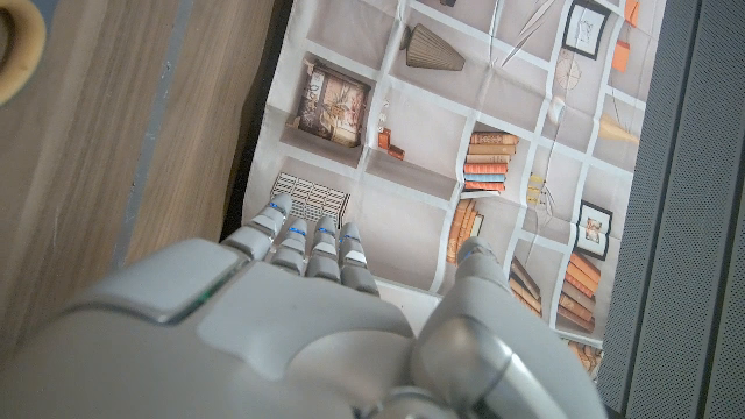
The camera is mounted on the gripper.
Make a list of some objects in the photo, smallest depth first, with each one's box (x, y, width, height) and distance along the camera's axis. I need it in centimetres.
- bookshelf print sheet: [243, 0, 422, 347]; 55.6 cm
- gray perforated panel: [598, 1, 98, 411]; 115.3 cm

